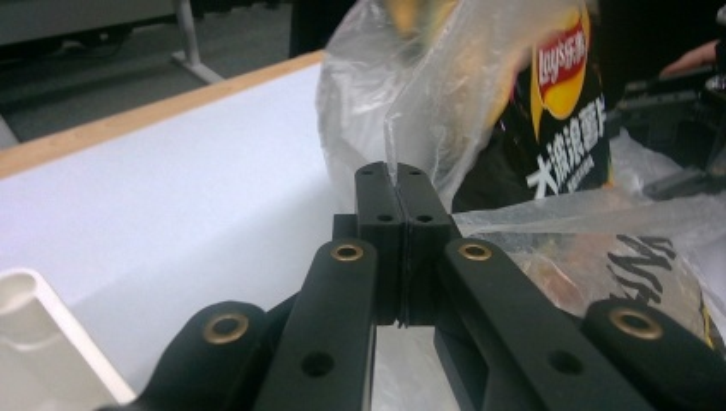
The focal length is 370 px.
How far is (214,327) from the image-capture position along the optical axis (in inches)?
2.38

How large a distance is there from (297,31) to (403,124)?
145.9cm

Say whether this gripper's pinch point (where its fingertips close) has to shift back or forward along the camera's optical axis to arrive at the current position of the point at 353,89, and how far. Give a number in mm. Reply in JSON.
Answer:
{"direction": "forward", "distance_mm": 28}

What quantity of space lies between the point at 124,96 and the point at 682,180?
1.781 meters

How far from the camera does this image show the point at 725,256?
31.9 cm

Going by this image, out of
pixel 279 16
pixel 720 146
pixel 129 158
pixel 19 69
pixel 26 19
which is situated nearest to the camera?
pixel 720 146

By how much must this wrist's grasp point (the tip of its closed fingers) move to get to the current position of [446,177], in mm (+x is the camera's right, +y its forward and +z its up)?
(23, 36, 18)

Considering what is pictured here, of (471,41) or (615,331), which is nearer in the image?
(615,331)

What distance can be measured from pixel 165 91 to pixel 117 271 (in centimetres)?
158.8

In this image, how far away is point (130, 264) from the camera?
23.9cm

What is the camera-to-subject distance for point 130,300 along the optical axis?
222 millimetres

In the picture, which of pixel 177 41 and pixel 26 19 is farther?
pixel 177 41

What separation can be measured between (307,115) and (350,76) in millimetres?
258

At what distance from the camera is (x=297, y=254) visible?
10.44 inches

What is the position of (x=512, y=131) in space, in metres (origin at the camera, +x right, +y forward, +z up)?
(0.064, 0.155, 0.031)

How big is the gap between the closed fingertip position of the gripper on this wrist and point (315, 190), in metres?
0.207

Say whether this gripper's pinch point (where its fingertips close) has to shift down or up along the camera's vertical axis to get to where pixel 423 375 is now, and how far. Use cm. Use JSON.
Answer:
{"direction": "down", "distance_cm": 9.0}

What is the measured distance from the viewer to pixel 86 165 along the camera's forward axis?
0.973 ft

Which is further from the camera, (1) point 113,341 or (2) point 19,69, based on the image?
(2) point 19,69

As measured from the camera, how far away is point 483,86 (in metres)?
0.142

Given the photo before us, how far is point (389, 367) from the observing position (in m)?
0.208

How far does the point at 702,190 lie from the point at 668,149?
0.082 metres

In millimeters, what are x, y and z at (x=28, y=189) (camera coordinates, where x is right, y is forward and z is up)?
(-245, 271, 11)

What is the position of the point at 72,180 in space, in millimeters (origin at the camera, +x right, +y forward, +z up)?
(-222, 283, 19)

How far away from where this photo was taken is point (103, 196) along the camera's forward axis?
276mm

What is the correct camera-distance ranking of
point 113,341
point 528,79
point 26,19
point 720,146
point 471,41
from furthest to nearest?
point 26,19 > point 720,146 > point 113,341 > point 528,79 > point 471,41

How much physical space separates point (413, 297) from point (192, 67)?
186.6 cm
